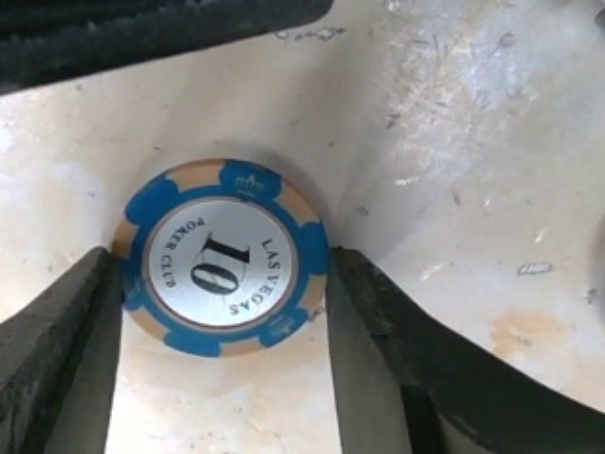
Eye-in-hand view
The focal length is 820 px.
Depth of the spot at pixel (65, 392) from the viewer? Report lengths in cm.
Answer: 9.6 cm
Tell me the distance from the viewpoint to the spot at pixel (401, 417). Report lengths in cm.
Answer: 8.3 cm
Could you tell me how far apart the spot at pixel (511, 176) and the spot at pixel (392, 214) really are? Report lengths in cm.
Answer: 2.2 cm
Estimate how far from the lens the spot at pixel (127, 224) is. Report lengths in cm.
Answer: 14.5 cm
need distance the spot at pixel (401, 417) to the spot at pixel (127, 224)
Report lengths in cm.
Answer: 7.7 cm
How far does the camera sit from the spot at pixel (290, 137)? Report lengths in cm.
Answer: 14.1 cm
